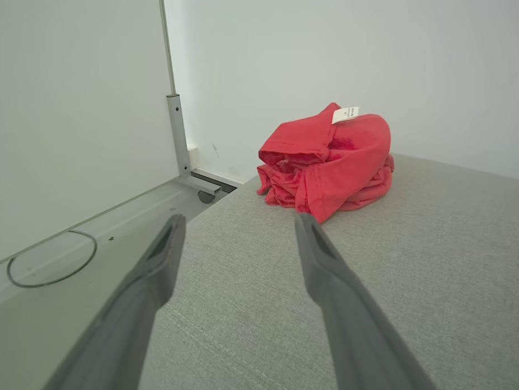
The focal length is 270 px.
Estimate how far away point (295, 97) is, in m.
0.772
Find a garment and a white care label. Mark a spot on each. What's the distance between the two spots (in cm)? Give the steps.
Garment: pixel (325, 170), depth ~ 32.7 cm
White care label: pixel (342, 114), depth ~ 35.0 cm
Gap across the image ~ 8.3 cm
Depth gap = 35.0 - 32.7 = 2.3 cm
Straight-line distance = sqrt(gap across the image**2 + depth gap**2) = sqrt(8.3**2 + 2.3**2) = 8.6 cm
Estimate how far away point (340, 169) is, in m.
0.319
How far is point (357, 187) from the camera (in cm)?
31.4
